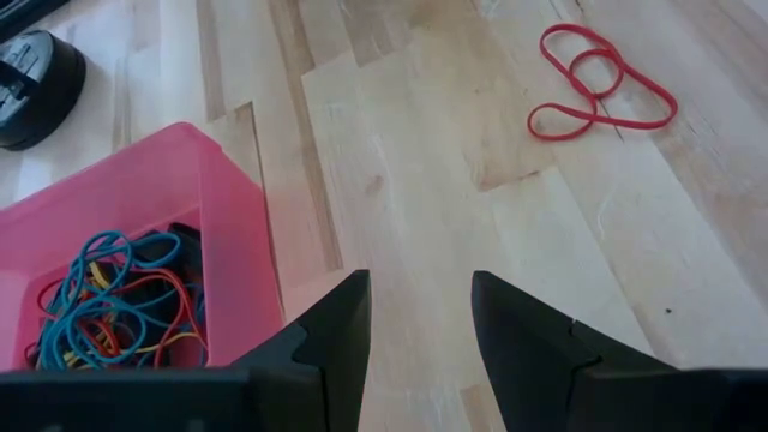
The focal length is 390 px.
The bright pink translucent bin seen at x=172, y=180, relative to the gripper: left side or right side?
I'm going with left.
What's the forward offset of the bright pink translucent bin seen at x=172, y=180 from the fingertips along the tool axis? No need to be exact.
15cm from the fingertips.
